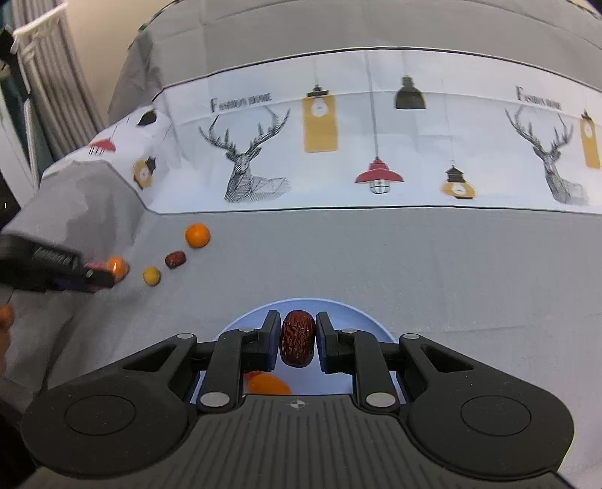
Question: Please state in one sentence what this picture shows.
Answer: A black robotic gripper holds a wrinkled, dark red date-like fruit above a light blue plate on a grey-covered surface.

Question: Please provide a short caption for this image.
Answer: Gripper holding a dried fruit over a plate

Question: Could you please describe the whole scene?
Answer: In the foreground, a black two-jawed gripper holds a wrinkled, dark red fruit over a light blue plate that also has an orange item on it. Several small fruit-like objects lie on the grey covering to the left, near another dark mechanical device. Behind them, a white band of the covering is printed with deer and hanging lamps, and a curtain is visible at the upper left.

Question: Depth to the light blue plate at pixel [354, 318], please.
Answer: 0.267 meters

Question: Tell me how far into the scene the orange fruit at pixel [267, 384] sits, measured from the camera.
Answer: 0.219 meters

